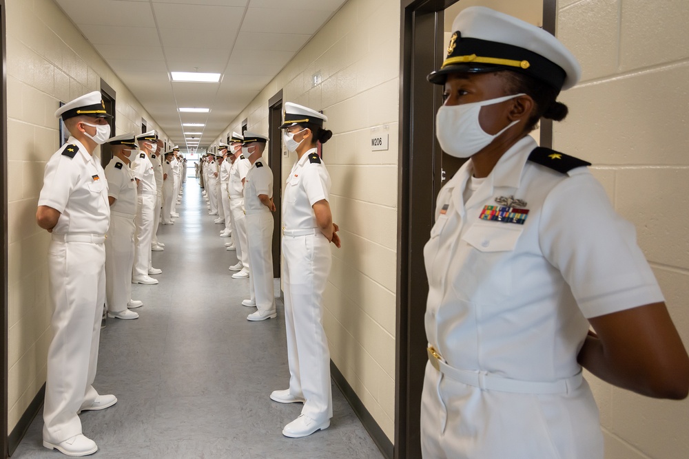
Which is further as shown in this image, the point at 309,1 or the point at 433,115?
the point at 309,1

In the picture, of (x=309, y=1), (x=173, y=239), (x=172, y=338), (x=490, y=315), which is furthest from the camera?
(x=173, y=239)

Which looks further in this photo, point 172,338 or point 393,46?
point 172,338

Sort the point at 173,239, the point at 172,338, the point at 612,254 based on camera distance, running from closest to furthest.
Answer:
the point at 612,254, the point at 172,338, the point at 173,239

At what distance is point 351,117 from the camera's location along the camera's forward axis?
375 centimetres

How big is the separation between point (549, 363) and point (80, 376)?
8.99ft

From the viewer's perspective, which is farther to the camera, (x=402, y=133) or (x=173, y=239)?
(x=173, y=239)

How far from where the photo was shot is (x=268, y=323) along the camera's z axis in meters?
5.68

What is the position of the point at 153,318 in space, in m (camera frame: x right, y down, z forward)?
(-1.90, 0.88, 5.73)

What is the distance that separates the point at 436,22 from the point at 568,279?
2045mm

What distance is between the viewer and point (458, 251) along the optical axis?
129 cm

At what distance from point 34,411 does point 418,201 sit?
2644 mm

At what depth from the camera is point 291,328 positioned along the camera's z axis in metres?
3.60

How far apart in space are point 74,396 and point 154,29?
3063mm

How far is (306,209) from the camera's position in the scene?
3.39 m

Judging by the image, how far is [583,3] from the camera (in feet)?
5.00

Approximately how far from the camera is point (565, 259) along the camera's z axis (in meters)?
1.08

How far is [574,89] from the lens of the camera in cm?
155

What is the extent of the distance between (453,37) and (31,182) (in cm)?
291

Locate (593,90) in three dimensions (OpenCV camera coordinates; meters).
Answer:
(0.64, -0.36, 1.49)

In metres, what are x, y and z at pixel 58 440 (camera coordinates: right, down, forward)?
(-1.50, 1.11, 3.04)

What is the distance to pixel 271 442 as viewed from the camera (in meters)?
3.21

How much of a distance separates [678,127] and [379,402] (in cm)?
239
